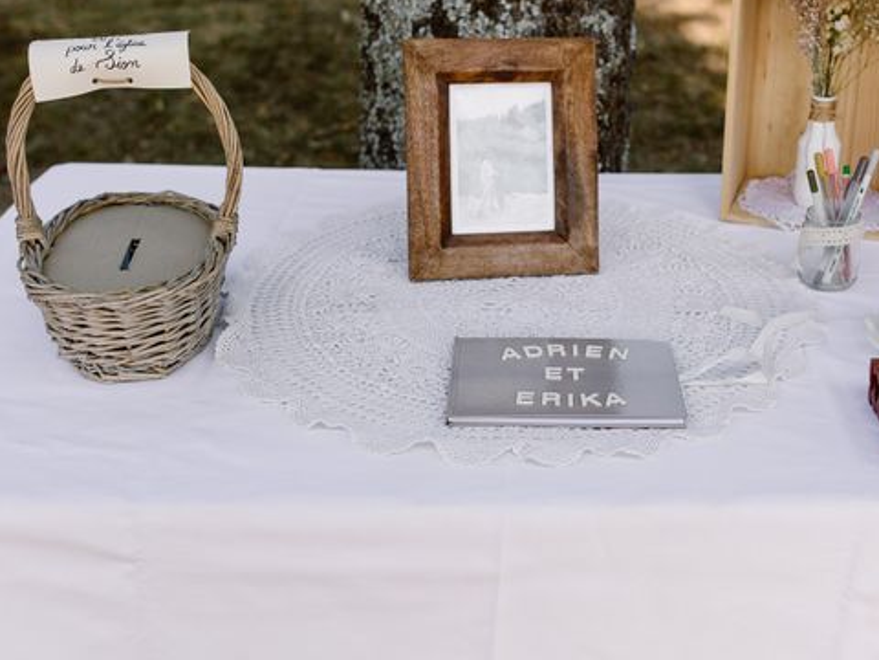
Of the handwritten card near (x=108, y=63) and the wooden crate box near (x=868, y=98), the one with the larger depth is the wooden crate box.
